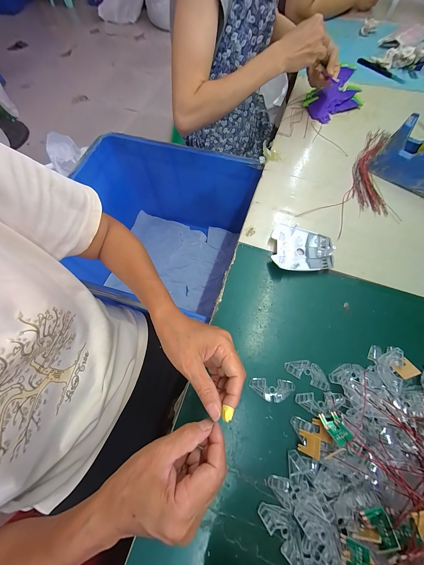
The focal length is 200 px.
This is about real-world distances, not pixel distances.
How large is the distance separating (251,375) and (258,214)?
1.019 feet

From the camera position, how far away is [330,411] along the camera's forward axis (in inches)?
11.24

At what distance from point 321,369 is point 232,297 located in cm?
17.5

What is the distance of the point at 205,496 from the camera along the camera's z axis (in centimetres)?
16.4

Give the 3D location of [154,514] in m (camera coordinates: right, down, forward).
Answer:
(-0.045, 0.180, 0.157)

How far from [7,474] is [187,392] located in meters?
0.199

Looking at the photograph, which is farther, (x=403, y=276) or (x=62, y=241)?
(x=403, y=276)

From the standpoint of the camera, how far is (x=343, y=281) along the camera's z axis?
36.8 centimetres

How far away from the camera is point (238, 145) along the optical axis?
64.0cm

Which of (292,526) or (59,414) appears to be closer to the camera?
(292,526)

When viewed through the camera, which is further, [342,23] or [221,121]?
[342,23]

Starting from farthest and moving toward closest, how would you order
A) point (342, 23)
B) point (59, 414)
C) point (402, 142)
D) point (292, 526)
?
point (342, 23)
point (402, 142)
point (59, 414)
point (292, 526)

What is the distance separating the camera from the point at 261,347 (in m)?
0.326

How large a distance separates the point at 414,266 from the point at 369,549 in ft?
1.344

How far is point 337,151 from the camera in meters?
0.493

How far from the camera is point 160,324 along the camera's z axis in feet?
0.770

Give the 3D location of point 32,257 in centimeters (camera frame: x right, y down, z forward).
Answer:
(-20.6, -2.9, 23.2)

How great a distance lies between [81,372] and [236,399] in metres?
0.255

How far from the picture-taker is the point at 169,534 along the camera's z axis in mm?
150

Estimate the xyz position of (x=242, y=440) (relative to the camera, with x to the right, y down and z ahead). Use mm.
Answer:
(42, 219, 280)

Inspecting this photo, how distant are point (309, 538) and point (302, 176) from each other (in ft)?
1.965

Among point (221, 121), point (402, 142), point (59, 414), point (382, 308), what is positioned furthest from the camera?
point (221, 121)

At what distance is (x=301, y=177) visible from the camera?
1.528ft
